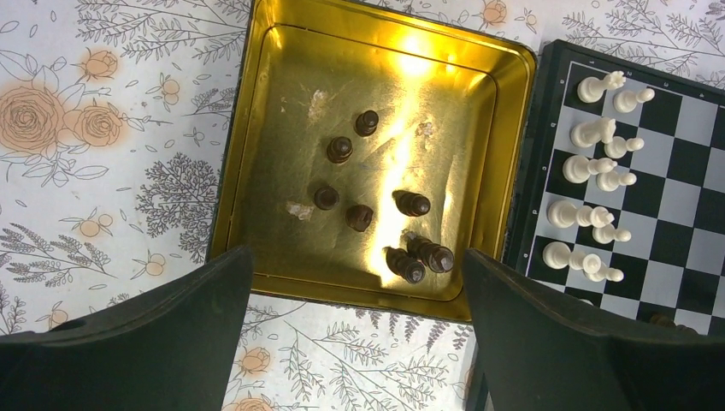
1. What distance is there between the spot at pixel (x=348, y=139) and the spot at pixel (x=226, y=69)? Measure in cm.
10.4 centimetres
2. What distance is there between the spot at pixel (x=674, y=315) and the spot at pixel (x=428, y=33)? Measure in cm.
27.8 centimetres
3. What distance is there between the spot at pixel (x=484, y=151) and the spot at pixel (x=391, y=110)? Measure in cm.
7.3 centimetres
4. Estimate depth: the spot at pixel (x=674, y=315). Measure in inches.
10.9 inches
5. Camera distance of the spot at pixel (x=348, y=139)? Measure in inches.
8.4 inches
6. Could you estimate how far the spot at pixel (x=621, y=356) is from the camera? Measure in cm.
5.9 centimetres
